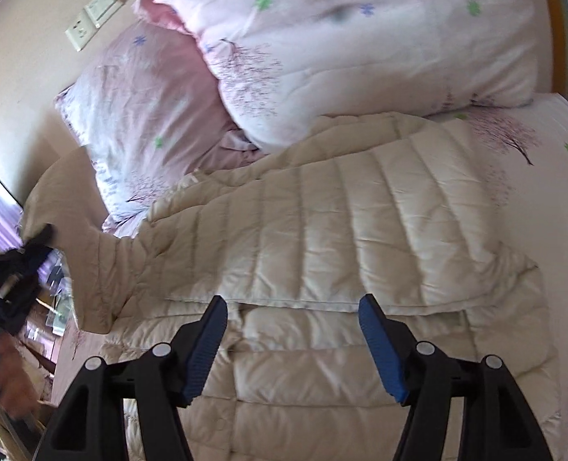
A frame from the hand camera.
farther-by point (334,159) vs point (345,373) (m):
0.129
line length point (302,405) to point (345,373) (m):
0.040
point (240,208) distance to camera (m):
0.296
distance camera to point (302,405) (m):
0.146
lens-to-point (399,251) distance (m):
0.178
point (266,433) depth (from camera) (m):
0.140
